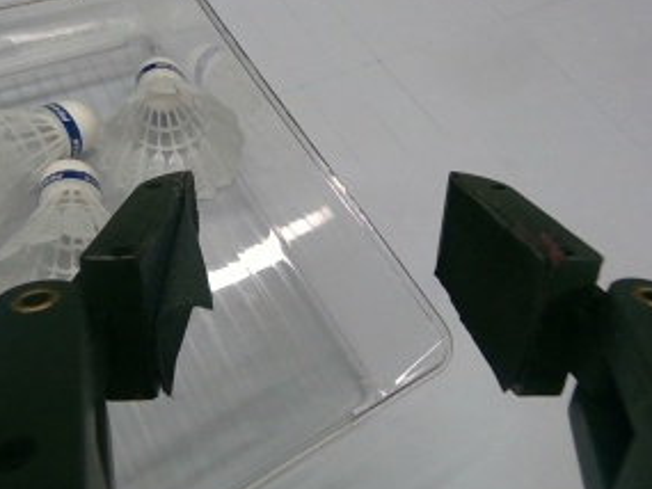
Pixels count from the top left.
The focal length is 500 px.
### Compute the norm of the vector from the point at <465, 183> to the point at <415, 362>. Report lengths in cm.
It's about 14 cm.

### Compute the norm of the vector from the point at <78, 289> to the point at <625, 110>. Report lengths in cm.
It's about 38 cm.

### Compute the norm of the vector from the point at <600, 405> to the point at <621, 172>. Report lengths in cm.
It's about 29 cm.

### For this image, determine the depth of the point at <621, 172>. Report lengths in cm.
Around 32 cm.

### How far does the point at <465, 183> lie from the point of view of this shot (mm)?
It's 105 mm away.

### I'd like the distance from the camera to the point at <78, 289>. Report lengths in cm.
The point at <78, 289> sits about 7 cm away.

